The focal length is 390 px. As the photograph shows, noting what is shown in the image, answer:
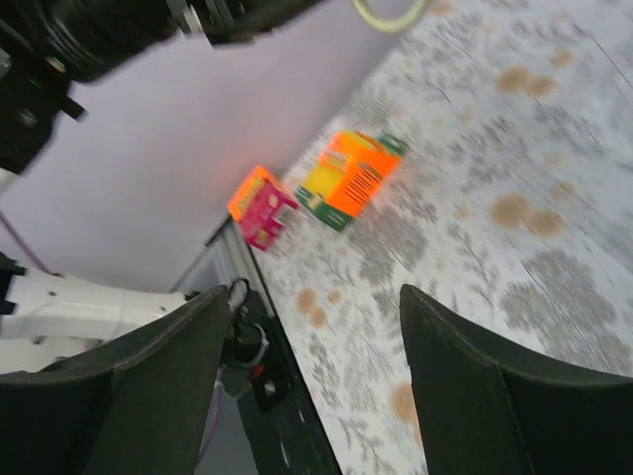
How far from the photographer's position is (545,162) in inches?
16.55

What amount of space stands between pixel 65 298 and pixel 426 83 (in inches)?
22.00

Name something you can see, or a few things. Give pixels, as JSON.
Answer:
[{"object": "mug", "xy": [392, 12]}]

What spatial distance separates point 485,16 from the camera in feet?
1.829

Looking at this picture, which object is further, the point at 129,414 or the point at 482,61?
the point at 482,61

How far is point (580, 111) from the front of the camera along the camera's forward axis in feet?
1.364

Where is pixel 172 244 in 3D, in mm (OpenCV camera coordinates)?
(-300, 6, 807)

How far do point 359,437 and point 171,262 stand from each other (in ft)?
1.843

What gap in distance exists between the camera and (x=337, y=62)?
69.3 centimetres

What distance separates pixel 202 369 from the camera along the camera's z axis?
0.381 ft

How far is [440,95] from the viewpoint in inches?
21.98

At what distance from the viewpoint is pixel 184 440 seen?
10.2 cm

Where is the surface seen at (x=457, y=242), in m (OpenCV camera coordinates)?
(0.165, 0.001, 0.455)

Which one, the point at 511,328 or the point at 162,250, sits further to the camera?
the point at 162,250

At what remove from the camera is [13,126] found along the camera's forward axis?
0.240m

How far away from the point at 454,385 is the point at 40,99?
276 mm

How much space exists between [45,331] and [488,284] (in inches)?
18.90

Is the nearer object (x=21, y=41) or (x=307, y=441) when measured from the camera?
(x=21, y=41)
